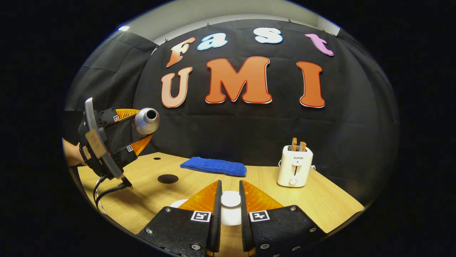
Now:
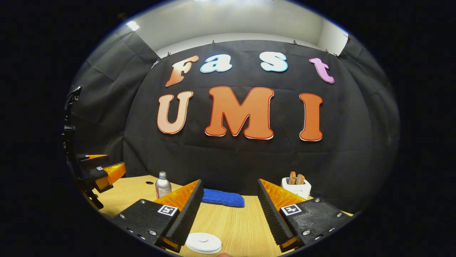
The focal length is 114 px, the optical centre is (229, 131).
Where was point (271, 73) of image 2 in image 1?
[266, 45]
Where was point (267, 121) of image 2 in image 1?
[264, 86]
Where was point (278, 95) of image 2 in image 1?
[275, 63]
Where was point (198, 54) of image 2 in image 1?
[194, 35]
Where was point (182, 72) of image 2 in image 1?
[181, 52]
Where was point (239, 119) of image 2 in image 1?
[237, 86]
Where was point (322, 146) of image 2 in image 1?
[326, 114]
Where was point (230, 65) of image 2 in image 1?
[225, 41]
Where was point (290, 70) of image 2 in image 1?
[285, 42]
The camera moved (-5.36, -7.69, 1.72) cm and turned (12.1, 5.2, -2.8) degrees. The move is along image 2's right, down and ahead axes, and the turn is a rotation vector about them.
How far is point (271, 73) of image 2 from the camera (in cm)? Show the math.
Match in image 1: (266, 45)
Lens distortion: too large to triangulate
Estimated depth ≈ 59.1 cm
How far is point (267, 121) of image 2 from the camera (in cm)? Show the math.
Match in image 1: (264, 86)
Lens distortion: too large to triangulate
Estimated depth ≈ 57.0 cm
